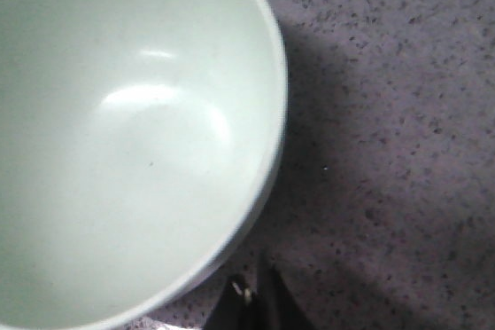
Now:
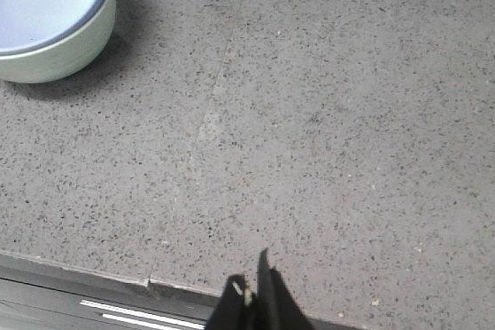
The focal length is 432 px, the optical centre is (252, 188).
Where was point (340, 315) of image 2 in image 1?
out of view
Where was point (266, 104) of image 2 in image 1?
out of view
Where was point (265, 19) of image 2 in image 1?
out of view
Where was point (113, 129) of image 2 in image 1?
out of view
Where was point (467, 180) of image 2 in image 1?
out of view
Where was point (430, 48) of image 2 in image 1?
out of view
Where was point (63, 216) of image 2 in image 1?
out of view
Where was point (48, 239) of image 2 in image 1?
out of view
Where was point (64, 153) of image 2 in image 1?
out of view
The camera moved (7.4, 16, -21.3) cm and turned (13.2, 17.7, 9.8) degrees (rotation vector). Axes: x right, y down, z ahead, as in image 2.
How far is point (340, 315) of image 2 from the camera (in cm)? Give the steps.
In image 1: out of view, so can't triangulate
Depth ≈ 25.3 cm
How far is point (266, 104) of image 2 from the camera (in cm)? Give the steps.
In image 1: out of view, so can't triangulate
Depth ≈ 32.8 cm
